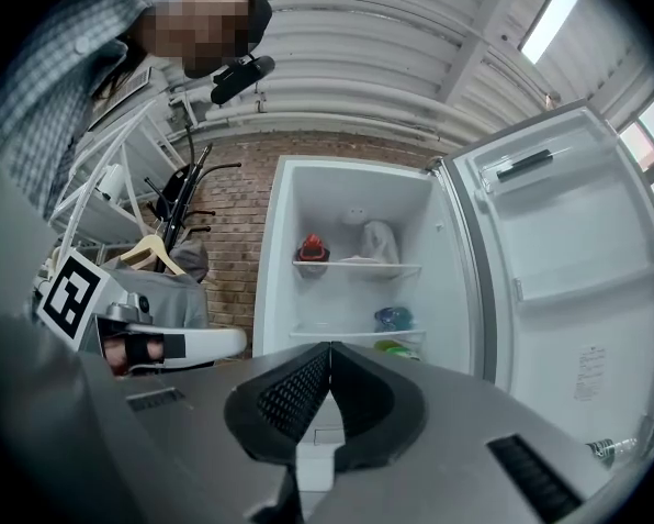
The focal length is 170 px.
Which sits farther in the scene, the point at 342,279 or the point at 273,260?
the point at 342,279

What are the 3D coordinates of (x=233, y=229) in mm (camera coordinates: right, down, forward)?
(-582, -206, 950)

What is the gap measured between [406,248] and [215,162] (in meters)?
1.539

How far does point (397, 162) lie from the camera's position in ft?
3.991

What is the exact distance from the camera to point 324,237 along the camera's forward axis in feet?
2.550

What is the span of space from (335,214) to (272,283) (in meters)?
0.391

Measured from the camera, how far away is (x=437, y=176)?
0.410 m

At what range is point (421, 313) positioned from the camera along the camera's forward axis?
0.478 metres

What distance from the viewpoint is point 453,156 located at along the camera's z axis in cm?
33.2

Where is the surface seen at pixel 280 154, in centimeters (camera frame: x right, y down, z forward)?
(-36.0, -82.5, 113.0)

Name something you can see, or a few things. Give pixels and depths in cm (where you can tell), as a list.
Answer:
- fridge door (572, 252)
- white fridge (352, 262): 49.3 cm

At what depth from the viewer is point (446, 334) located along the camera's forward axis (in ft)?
1.184

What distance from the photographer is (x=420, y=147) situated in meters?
1.313

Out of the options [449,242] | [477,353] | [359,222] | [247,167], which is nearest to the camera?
[477,353]

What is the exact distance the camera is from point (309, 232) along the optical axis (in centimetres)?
74.0

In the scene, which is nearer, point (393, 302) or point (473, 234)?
point (473, 234)

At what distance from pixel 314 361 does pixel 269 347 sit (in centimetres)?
23.4

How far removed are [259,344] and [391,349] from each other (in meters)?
0.413
